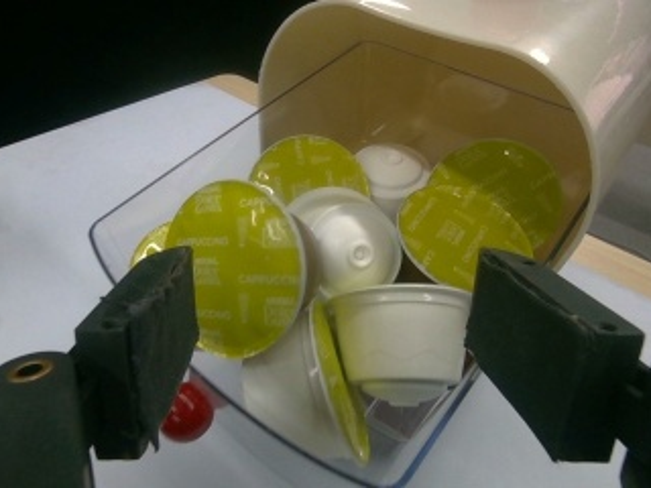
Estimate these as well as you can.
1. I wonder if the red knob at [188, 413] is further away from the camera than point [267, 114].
no
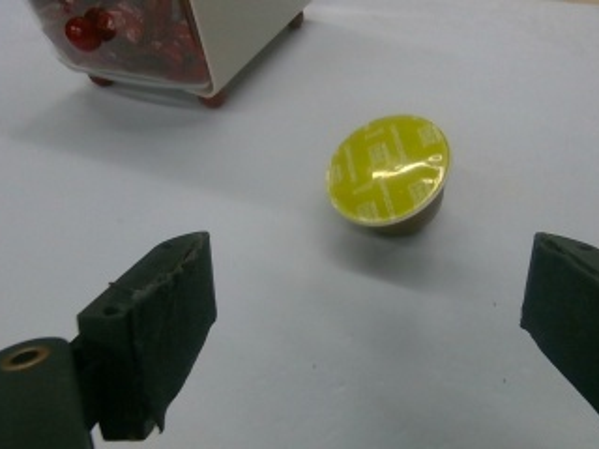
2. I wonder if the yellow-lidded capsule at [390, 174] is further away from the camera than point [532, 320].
yes
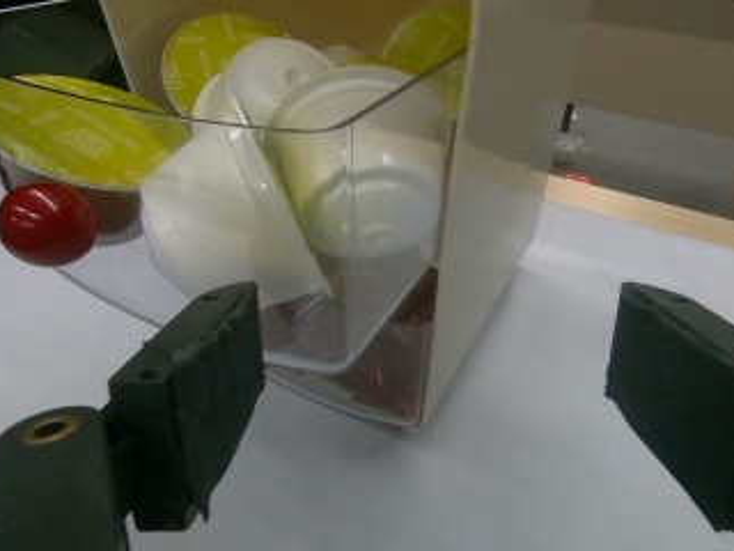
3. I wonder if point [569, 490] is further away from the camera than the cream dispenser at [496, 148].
yes
